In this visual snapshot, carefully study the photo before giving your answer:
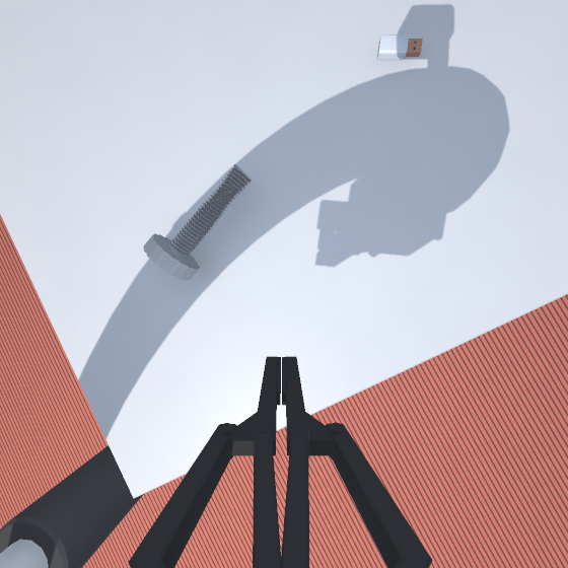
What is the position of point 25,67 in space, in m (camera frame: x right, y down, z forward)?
(-0.281, -0.236, 0.284)

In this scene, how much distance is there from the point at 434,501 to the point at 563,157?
40.84 inches

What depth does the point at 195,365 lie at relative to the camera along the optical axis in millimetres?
258

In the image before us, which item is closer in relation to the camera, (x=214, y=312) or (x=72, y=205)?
(x=214, y=312)

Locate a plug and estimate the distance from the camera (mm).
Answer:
(398, 47), 221 mm

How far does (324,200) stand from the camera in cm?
24.0

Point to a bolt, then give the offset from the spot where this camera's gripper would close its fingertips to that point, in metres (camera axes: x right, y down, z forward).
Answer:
(195, 229), offset (-0.075, -0.093, 0.072)

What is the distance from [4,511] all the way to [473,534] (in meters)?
1.74

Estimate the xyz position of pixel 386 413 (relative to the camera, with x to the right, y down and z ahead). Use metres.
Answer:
(0.335, 0.421, 0.849)

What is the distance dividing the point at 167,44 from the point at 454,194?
0.31 m

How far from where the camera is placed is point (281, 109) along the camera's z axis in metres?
0.24

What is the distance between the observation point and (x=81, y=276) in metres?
0.28

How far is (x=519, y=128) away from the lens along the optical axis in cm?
21.7

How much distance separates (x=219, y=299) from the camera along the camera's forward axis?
0.833 feet

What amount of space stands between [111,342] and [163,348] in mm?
59

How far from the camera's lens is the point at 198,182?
257 millimetres

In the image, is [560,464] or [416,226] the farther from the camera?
[560,464]

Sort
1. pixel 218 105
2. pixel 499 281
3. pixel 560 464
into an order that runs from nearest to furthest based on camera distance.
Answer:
pixel 499 281 → pixel 218 105 → pixel 560 464

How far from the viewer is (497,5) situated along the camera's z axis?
0.720 feet
